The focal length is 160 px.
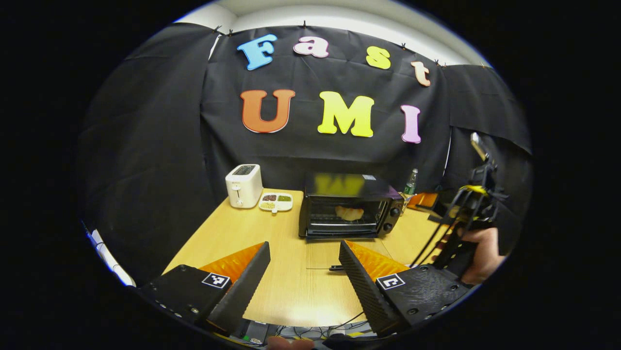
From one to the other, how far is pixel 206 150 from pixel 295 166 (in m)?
0.549

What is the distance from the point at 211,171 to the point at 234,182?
398 mm

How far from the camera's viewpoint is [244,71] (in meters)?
0.632

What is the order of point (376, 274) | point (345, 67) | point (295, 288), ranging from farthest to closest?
point (345, 67), point (295, 288), point (376, 274)

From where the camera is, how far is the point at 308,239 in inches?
18.35

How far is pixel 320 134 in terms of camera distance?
812 mm

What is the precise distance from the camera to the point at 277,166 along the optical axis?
0.849 m

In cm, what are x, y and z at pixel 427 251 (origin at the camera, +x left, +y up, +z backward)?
(-41.8, -29.2, -37.3)

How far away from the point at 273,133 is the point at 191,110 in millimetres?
509

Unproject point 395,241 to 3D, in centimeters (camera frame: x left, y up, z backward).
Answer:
(-30.4, -25.3, -44.5)

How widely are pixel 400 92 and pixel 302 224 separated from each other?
100.3cm

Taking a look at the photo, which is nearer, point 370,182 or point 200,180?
point 370,182

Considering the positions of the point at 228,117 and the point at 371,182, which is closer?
the point at 371,182

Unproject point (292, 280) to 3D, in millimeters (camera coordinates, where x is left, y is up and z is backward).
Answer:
(44, -294, -315)

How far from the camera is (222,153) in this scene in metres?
0.802

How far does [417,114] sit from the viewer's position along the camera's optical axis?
731mm

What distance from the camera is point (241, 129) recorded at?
0.760 metres

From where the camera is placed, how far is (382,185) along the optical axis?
500 millimetres

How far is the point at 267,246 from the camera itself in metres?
0.134

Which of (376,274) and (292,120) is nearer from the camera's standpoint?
(376,274)

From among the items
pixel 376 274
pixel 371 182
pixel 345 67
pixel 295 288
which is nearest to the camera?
pixel 376 274

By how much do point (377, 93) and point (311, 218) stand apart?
860 mm

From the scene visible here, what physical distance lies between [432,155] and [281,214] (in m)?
1.033
